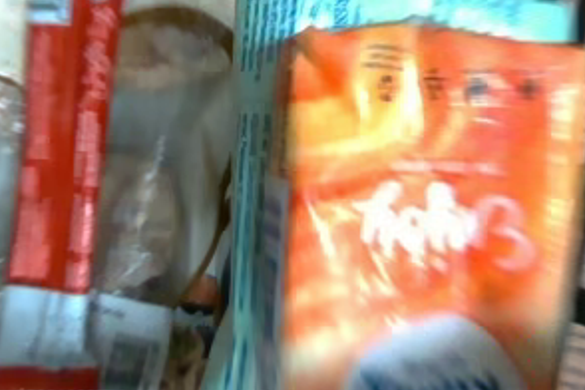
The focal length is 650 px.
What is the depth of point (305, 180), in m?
0.106
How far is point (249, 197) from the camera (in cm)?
12.7
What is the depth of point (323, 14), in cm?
12.1
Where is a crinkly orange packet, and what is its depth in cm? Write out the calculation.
Pixel: (426, 188)
Edges: (269, 229), (572, 258)
Apparent size = √((572 − 269)² + (258 − 229)²) = 304 px
Physical size ≈ 5.3 cm
Depth = focal length × physical size / apparent size = 650 × 5.3 / 304 = 11.3 cm
